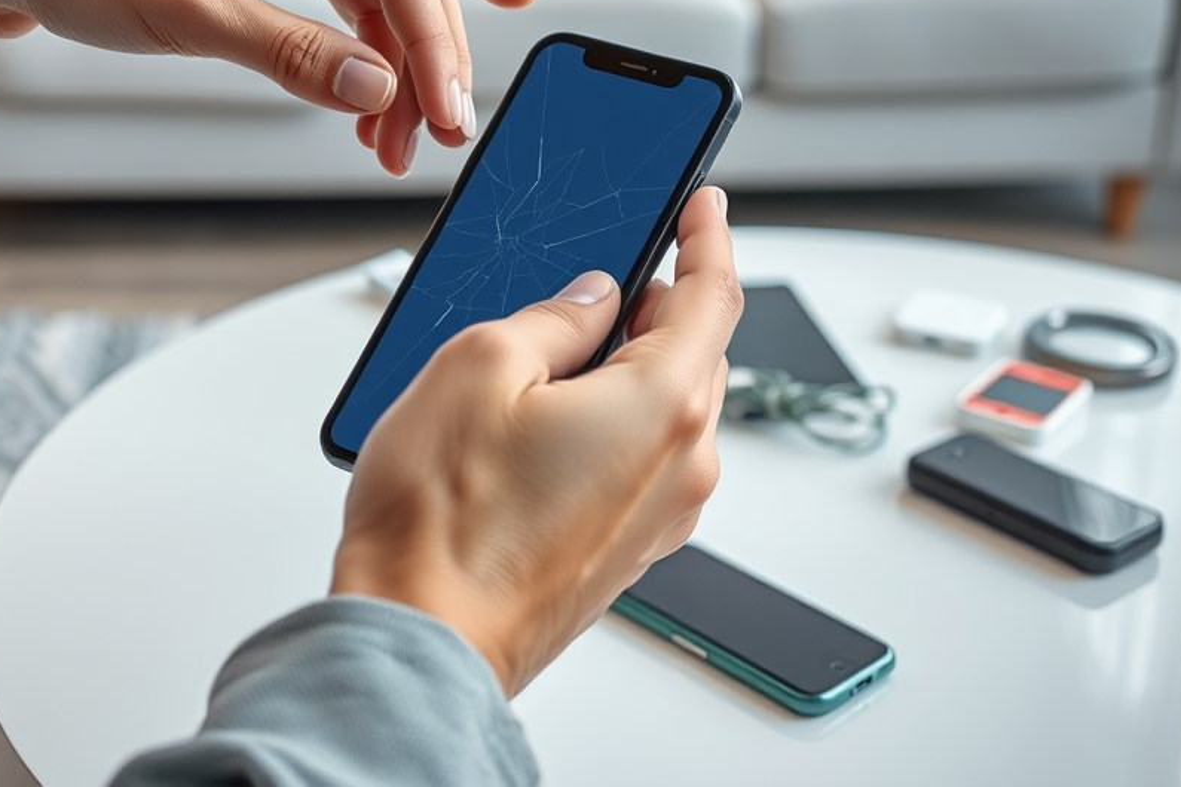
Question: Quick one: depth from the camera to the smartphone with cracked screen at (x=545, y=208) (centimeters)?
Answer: ~85.7 cm

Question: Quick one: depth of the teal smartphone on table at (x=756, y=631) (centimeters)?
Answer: ~85.2 cm

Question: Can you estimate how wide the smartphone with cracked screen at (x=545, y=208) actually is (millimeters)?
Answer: ~78 mm

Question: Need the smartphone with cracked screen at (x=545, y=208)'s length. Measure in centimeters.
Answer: ~18.3 cm

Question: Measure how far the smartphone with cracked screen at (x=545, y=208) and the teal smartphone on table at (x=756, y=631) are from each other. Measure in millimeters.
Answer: ~163 mm

